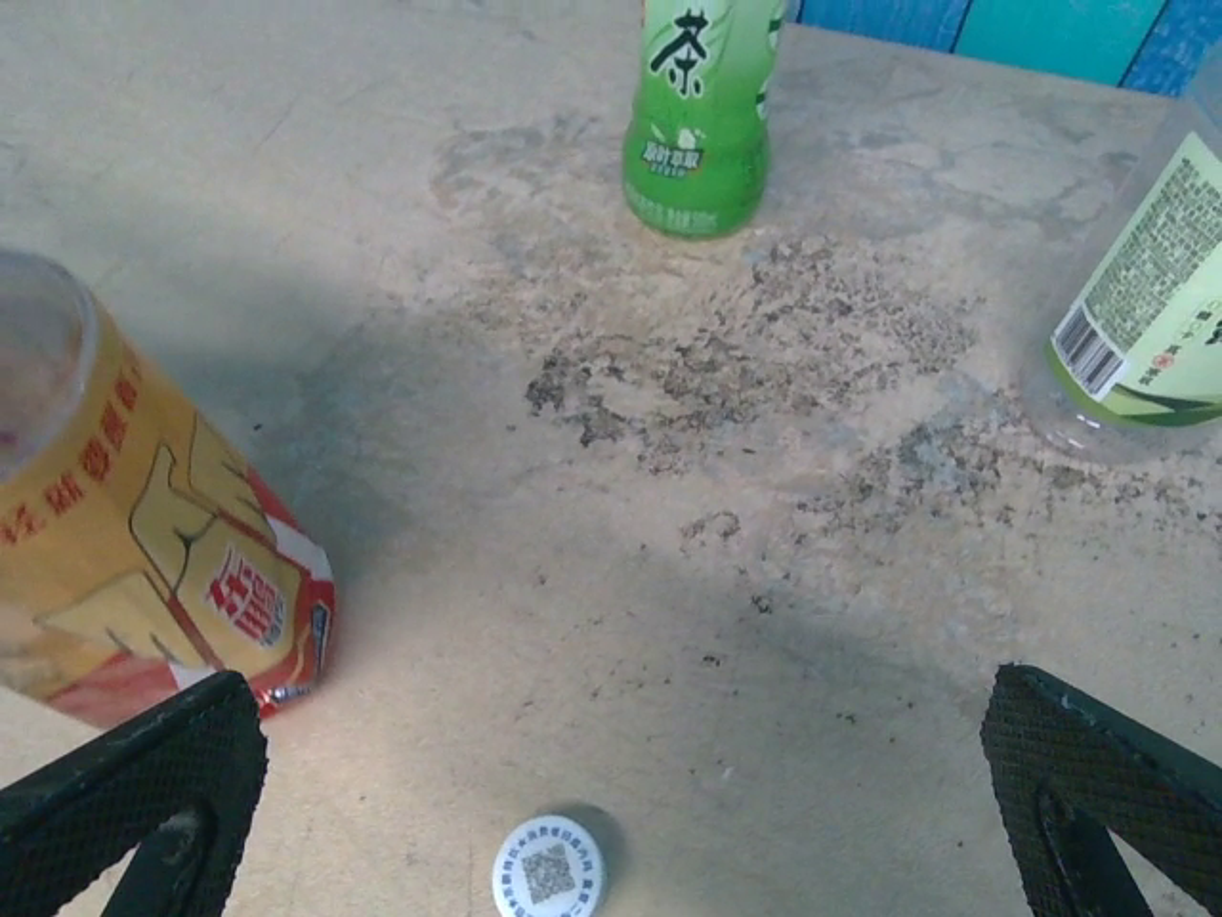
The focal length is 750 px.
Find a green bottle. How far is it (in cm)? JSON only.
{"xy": [697, 132], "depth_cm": 30.0}
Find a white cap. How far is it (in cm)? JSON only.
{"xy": [548, 870], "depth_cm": 19.5}
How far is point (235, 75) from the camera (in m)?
0.431
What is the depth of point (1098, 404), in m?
0.250
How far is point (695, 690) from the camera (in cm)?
23.3
